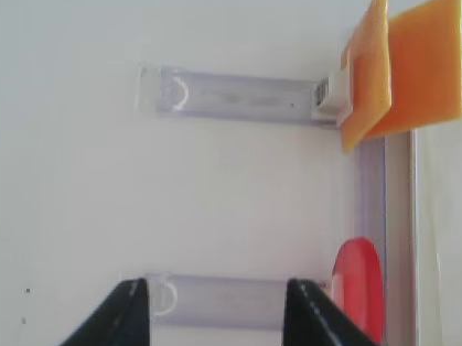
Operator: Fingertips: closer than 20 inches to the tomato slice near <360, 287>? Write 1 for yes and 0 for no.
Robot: 1
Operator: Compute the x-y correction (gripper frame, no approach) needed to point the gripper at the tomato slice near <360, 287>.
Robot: 3.4 inches right; 4.1 inches down
